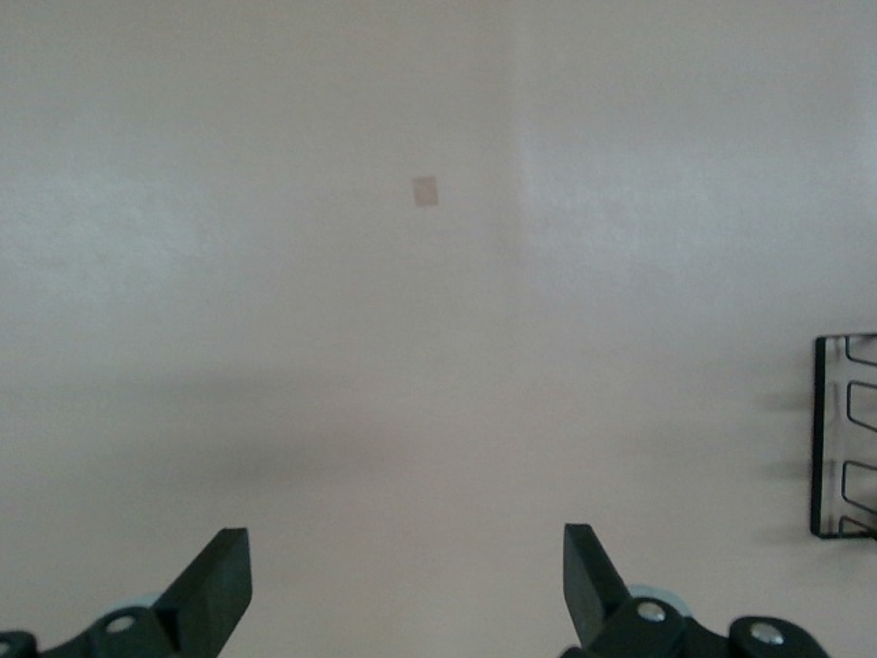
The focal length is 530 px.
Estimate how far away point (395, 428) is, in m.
0.559
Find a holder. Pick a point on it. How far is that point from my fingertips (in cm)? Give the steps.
Where the fingertips would meet: at (409, 535), depth ≈ 16.4 cm
Holder: at (843, 439), depth ≈ 57.1 cm
Ahead = object depth - fingertip depth = 57.1 - 16.4 = 40.7 cm
Right of the fingertips ≈ 44.5 cm
Down from the fingertips ≈ 5.1 cm
Straight-line distance = sqrt(ahead^2 + right^2 + down^2) = sqrt(40.7^2 + 44.5^2 + 5.1^2) = 60.5 cm
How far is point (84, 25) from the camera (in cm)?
51.3
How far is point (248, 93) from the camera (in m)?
0.523
